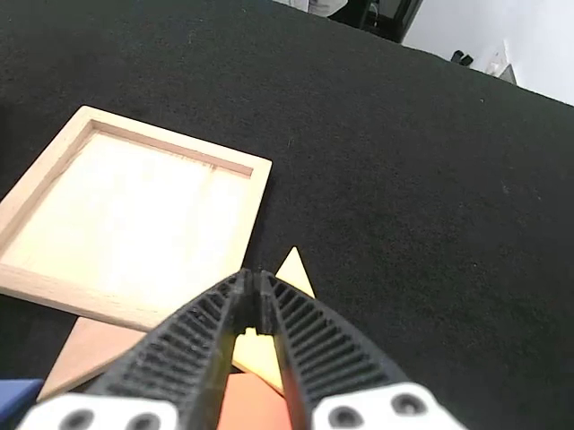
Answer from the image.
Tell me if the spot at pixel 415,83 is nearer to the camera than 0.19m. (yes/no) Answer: No
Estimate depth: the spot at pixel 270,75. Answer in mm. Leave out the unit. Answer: 300
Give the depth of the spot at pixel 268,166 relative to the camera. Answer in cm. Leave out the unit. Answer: 24.2
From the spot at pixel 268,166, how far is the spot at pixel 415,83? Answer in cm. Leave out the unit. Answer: 16.1
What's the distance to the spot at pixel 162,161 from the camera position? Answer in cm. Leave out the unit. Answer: 23.5
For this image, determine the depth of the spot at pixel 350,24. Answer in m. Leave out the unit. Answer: 0.962
